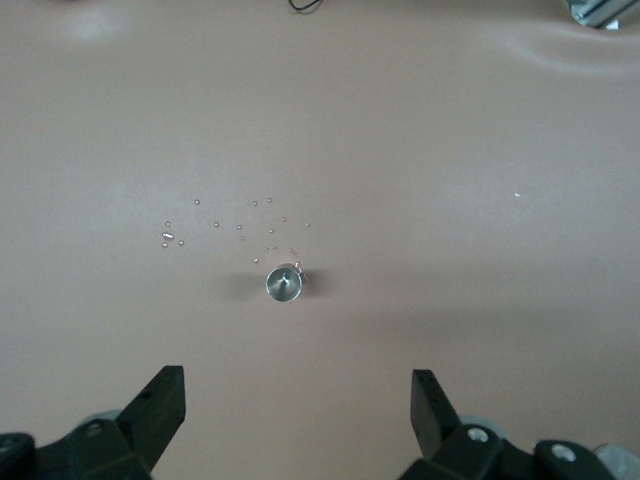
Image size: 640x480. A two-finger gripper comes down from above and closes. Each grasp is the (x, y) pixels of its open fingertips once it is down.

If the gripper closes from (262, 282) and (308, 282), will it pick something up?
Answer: Yes

